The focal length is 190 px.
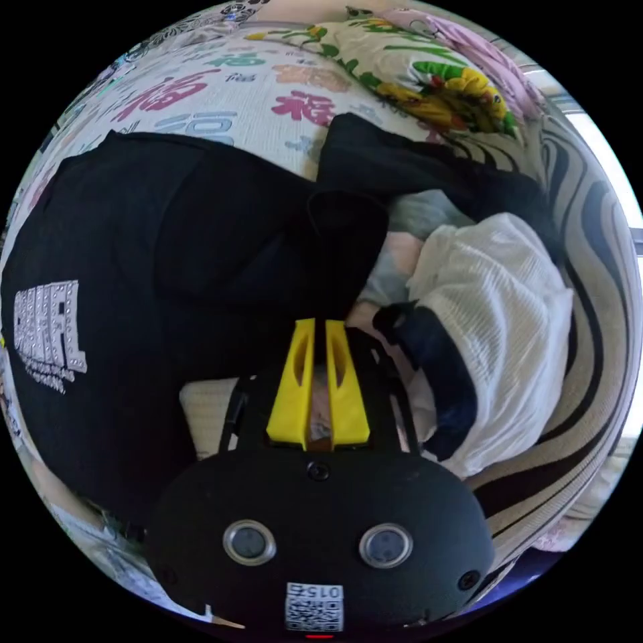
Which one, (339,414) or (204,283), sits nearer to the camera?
(339,414)

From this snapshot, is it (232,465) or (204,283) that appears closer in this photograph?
(232,465)

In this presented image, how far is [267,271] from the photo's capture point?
158mm

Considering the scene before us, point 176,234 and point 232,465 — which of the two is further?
point 176,234

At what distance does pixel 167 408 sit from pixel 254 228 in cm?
19.7

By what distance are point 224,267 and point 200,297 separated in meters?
0.035

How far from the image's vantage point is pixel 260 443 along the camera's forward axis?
55mm

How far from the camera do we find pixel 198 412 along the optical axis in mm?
152

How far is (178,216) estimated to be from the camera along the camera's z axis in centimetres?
13.6

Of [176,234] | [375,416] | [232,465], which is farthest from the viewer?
[176,234]

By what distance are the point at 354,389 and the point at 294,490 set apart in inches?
1.74

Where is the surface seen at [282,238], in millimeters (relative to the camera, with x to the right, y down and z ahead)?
(-37, -82, 160)

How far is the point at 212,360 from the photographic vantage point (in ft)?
0.504

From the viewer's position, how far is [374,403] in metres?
0.068

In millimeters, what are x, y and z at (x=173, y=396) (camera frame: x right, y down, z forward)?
(-147, 69, 144)

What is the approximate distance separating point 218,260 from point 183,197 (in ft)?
0.298

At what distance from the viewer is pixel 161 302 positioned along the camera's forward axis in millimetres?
140

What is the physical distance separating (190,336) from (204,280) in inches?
2.09

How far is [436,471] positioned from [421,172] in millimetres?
260

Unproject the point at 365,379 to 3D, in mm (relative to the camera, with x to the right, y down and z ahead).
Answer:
(19, 23, 78)

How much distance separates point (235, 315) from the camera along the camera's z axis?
0.522ft

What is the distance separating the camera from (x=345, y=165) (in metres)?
0.157

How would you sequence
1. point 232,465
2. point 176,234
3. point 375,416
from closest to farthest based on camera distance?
point 232,465
point 375,416
point 176,234
